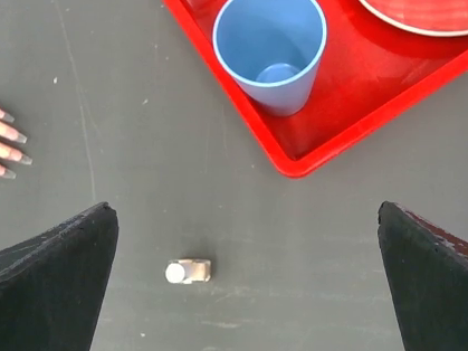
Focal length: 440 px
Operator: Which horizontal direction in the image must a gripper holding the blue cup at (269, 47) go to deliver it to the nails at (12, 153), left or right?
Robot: left
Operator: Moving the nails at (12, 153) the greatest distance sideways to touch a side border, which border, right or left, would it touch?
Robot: right
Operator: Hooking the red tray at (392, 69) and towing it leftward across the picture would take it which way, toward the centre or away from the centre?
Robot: toward the centre
